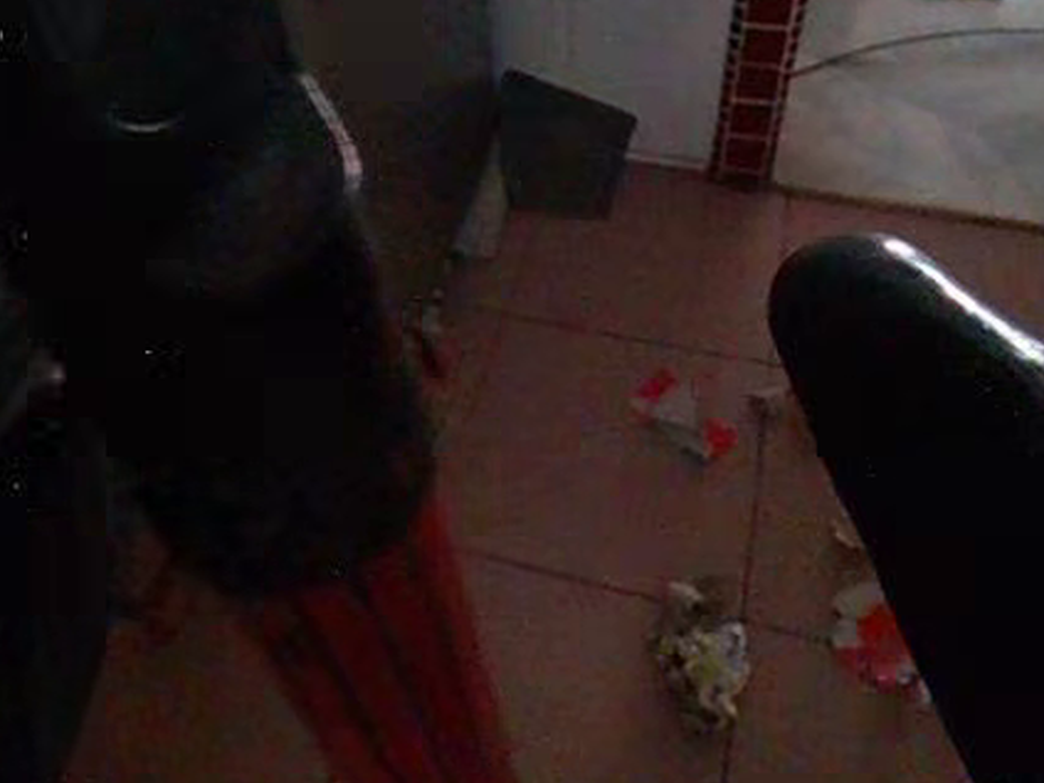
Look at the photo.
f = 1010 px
Input: Actual length of the litter at (699, 648), please. Measure in meters. Roughly is fine. Reply in plain English.
Output: around 0.11 meters
Input: Does the litter at (699, 648) fit in 0.03 meters of space side to side? Return a boolean.
Output: false
Input: How far is the litter at (699, 648) from me, looking through this camera in meters? Roughly is fine. Reply in plain English.
Output: Somewhere near 0.80 meters.
